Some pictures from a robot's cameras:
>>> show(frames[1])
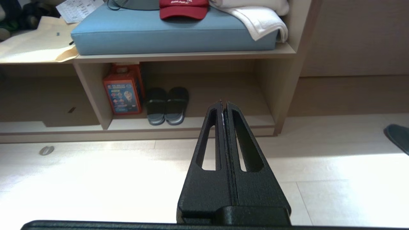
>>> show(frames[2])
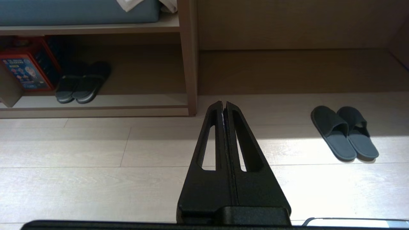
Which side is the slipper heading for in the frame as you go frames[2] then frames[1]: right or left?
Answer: left
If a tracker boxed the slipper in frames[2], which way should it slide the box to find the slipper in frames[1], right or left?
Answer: left
